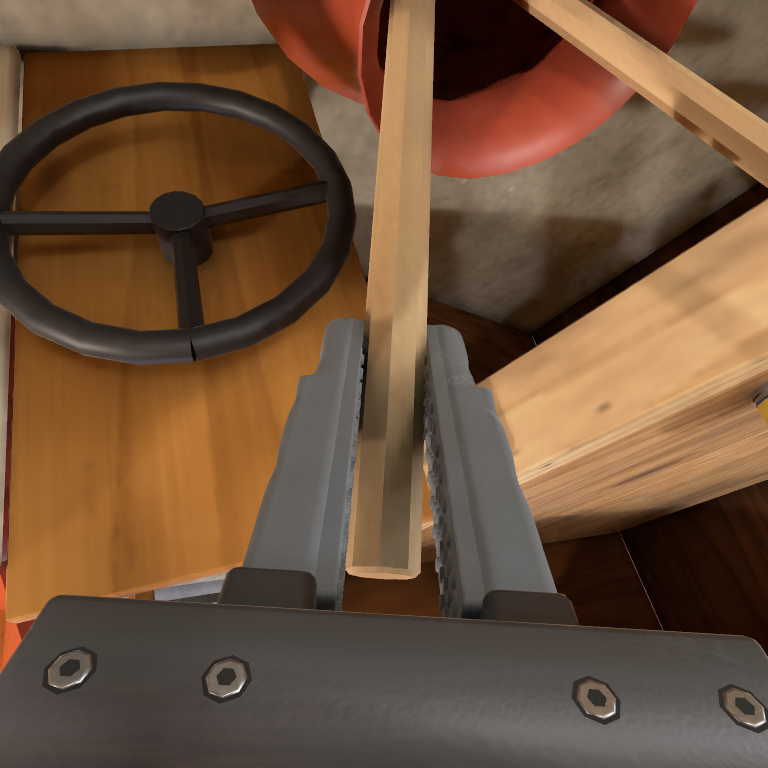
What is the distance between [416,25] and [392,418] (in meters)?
0.155

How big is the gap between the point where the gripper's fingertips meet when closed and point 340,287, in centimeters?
33.4

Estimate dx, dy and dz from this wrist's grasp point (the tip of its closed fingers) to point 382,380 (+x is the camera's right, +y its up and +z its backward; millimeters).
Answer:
(-3, -11, 27)

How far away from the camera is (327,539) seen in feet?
0.279

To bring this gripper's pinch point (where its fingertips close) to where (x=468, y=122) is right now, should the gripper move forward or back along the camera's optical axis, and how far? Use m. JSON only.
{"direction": "forward", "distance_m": 0.141}

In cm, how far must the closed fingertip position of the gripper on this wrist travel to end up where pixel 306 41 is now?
22.4

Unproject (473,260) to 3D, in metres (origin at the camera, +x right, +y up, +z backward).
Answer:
(0.187, 0.257, -1.137)

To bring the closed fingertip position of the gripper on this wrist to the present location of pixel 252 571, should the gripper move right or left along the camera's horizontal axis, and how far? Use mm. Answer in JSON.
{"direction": "left", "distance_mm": 21}

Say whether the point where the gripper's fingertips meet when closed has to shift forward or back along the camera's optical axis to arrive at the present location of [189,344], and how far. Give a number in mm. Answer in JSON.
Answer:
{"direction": "forward", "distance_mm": 204}

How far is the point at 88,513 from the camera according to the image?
0.376 metres

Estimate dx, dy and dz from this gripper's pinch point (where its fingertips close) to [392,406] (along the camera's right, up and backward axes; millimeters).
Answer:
(-1, -17, 31)

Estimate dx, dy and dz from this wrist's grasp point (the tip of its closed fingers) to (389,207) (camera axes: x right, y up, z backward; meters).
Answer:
(-0.001, 0.042, 0.002)

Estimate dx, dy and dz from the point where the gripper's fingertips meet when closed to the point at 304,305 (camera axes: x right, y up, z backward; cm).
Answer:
(-6.2, 4.7, -23.6)

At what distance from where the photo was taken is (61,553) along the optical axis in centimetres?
36.2

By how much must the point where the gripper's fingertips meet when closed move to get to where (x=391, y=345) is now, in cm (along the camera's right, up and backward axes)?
(-0.1, -0.1, 2.4)

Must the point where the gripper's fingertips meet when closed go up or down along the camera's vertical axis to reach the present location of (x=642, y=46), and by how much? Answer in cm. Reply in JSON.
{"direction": "up", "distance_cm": 14.4}

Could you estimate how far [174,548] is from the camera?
1.221 feet

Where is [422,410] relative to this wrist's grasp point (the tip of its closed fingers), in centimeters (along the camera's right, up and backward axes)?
(0.7, -1.8, 2.4)
